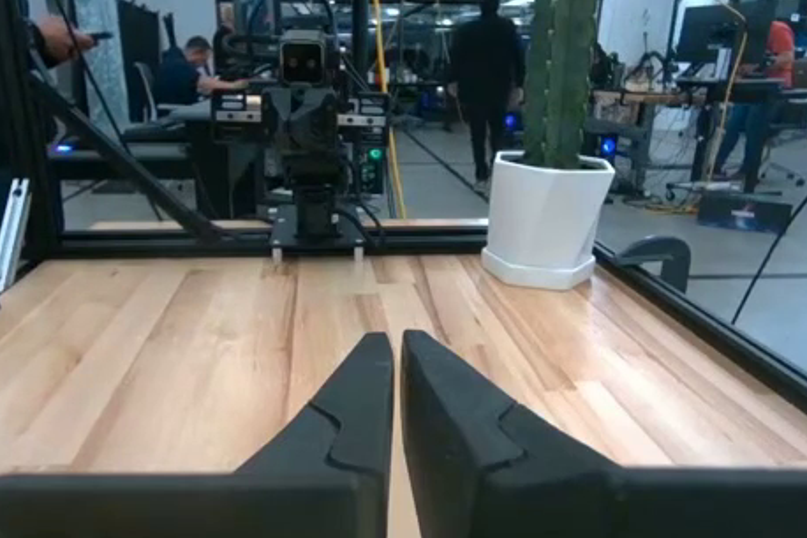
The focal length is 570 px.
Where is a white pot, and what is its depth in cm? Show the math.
Pixel: (545, 207)
Opposite edges: (540, 286), (554, 170)
Size in the image = √((554 − 540)² + (286 − 170)²) = 117 px
Real size ≈ 13.4 cm
Distance from the camera = focal length × real size / size in the image = 570 × 13.4 / 117 = 65.3 cm
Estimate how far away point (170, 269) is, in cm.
72.7
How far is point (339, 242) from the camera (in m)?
0.757
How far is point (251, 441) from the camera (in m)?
0.394
